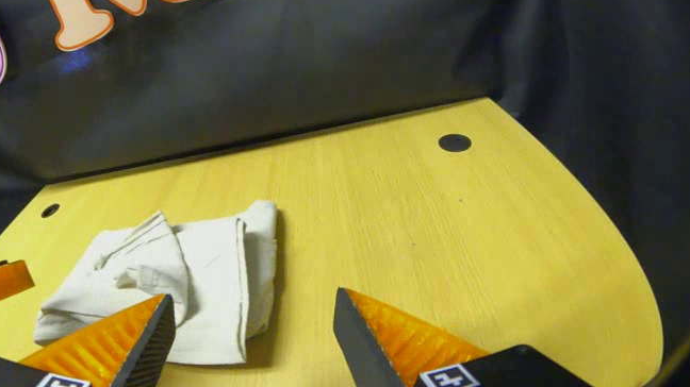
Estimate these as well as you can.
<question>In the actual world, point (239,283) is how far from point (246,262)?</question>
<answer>0.032 m.</answer>
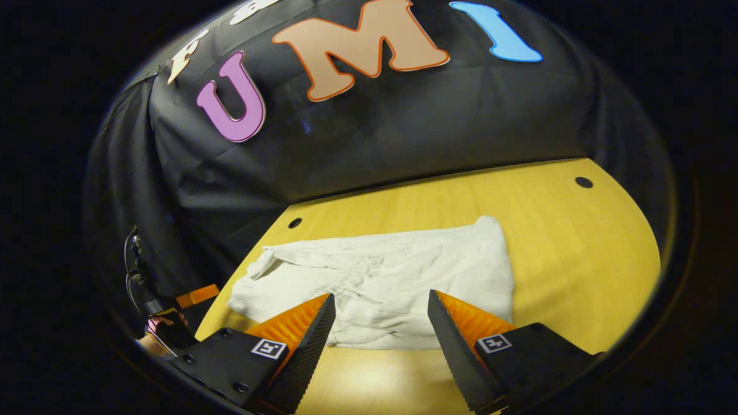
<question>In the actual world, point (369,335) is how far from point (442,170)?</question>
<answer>0.460 m.</answer>
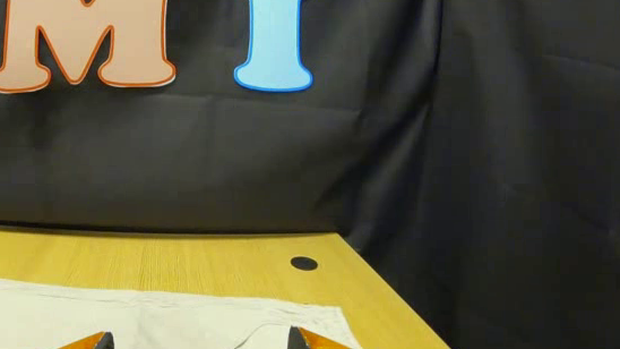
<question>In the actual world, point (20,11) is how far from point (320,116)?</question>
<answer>0.608 m.</answer>
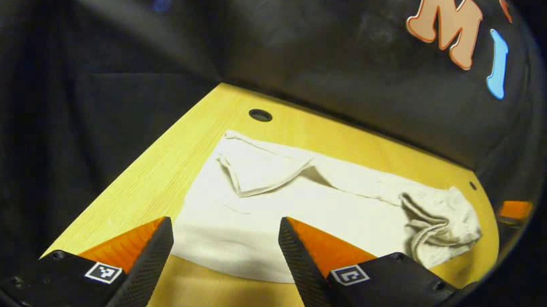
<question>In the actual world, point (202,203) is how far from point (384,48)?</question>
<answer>0.499 m.</answer>
